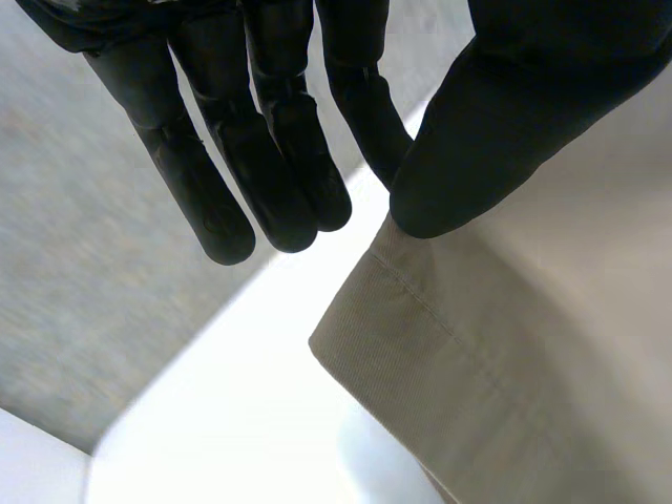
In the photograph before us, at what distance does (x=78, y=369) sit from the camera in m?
0.634

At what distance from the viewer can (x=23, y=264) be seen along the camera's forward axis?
58.2 cm

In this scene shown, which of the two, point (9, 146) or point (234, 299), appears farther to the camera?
point (234, 299)

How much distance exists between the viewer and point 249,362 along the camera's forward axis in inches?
20.52

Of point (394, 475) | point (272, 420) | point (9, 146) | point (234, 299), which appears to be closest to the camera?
point (394, 475)

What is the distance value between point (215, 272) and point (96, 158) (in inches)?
9.78

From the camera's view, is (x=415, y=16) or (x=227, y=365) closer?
(x=227, y=365)

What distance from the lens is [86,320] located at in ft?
2.064

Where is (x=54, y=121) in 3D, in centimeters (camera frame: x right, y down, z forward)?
(-39.4, -18.7, 56.9)

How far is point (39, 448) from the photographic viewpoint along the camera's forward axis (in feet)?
1.896

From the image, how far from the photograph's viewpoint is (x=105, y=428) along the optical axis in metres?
0.662

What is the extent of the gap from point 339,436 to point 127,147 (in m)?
0.522

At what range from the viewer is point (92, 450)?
0.644m

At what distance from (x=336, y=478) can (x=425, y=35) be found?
801 mm

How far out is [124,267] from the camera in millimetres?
639

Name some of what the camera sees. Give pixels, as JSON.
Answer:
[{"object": "shorts", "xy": [526, 347]}]

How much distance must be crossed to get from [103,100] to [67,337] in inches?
14.10

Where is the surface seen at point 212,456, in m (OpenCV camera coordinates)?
(-0.131, 0.211, 0.431)
